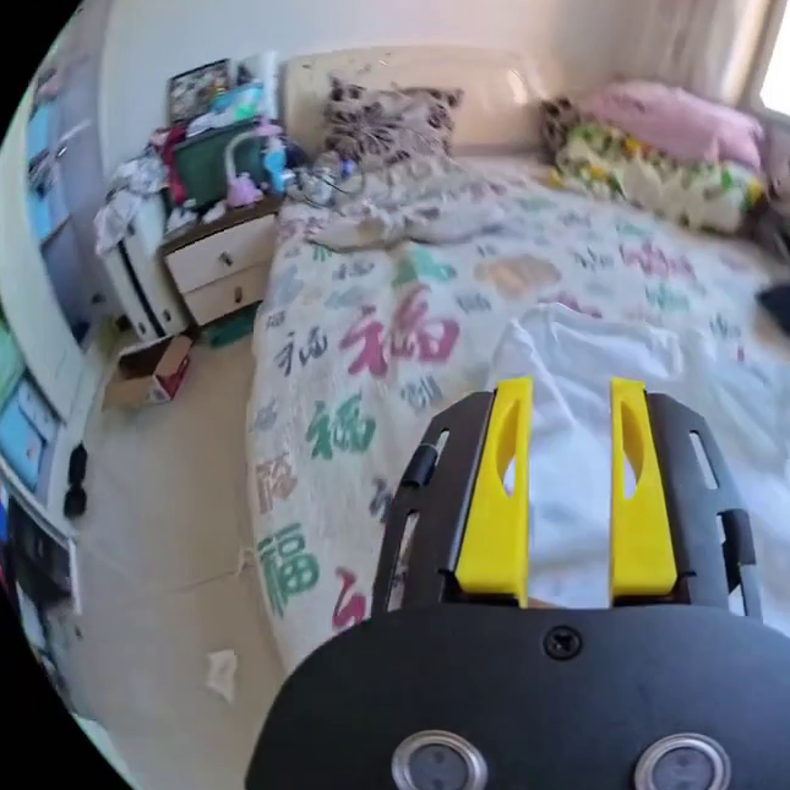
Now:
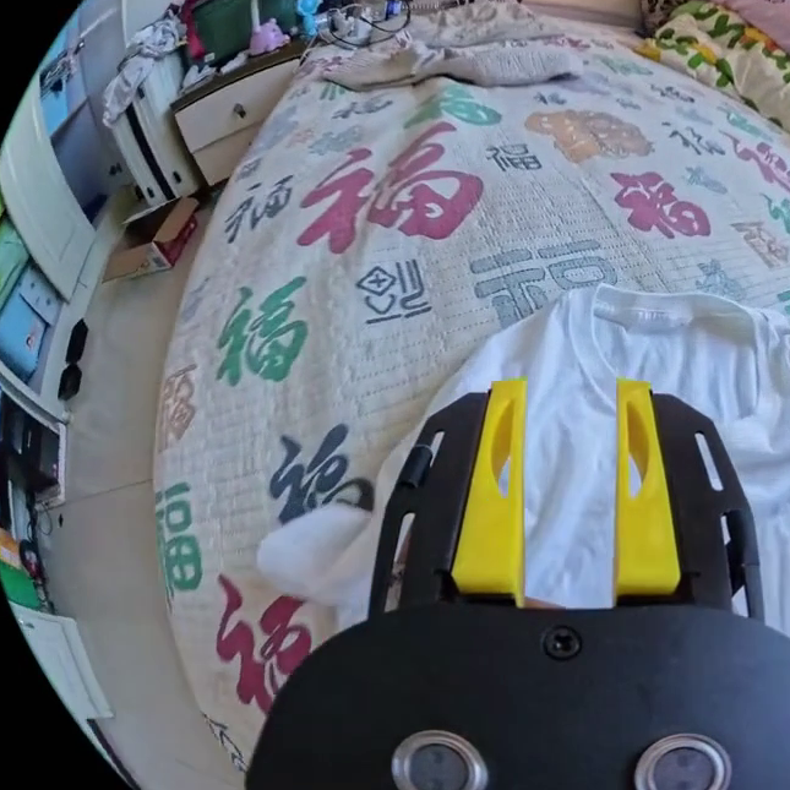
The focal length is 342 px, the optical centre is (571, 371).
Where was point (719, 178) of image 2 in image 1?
[609, 285]
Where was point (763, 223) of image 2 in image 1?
[643, 310]
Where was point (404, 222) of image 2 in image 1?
[418, 355]
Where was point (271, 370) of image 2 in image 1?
[355, 448]
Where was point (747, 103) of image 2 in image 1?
[635, 206]
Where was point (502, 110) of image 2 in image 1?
[456, 266]
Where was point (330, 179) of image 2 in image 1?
[354, 329]
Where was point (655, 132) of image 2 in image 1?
[563, 261]
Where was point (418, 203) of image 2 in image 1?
[423, 343]
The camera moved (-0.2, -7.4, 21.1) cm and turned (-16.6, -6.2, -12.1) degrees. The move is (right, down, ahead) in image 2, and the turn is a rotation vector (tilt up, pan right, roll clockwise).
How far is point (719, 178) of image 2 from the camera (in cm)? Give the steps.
Same point in image 1: (609, 285)
Lens distortion: too large to triangulate
Depth ≈ 44.8 cm
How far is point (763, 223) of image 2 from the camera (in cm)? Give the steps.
Same point in image 1: (643, 310)
Lens distortion: too large to triangulate
Depth ≈ 41.1 cm
